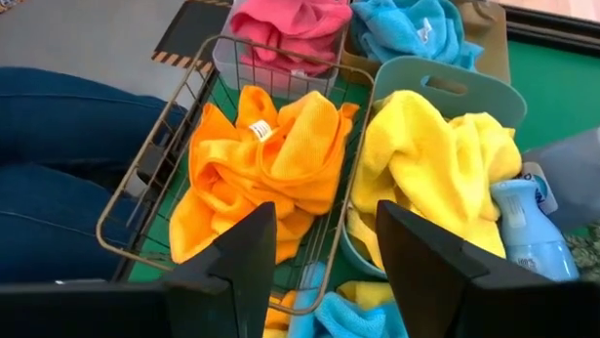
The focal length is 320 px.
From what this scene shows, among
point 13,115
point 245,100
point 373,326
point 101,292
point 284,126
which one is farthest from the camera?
point 13,115

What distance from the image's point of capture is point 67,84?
59.2 centimetres

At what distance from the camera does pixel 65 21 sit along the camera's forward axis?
169.5 cm

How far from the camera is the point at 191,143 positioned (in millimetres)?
368

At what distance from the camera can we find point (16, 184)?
0.511m

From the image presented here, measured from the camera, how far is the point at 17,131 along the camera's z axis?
529 mm

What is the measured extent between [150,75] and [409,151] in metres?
1.556

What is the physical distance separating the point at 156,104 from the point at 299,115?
0.472 m

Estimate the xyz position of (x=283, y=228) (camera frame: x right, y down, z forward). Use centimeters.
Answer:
(-1.9, 6.7, 36.1)

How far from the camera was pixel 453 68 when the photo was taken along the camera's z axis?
1.313 feet

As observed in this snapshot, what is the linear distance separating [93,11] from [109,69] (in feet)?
1.552

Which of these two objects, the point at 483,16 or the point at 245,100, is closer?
the point at 245,100

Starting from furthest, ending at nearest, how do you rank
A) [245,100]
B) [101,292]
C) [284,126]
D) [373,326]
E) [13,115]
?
[13,115] → [245,100] → [284,126] → [373,326] → [101,292]

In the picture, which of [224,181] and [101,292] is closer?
[101,292]

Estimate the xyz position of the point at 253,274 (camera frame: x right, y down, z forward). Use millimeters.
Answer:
(-11, 24, 71)

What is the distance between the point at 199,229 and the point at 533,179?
14.71 inches

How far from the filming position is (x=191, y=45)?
1647 mm

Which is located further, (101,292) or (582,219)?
(582,219)

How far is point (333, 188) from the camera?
1.102 feet

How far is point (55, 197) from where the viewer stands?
1.691 feet

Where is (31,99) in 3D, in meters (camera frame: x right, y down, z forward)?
(-0.473, -0.123, 0.543)

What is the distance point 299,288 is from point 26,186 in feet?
1.612

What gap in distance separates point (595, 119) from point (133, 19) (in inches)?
78.73
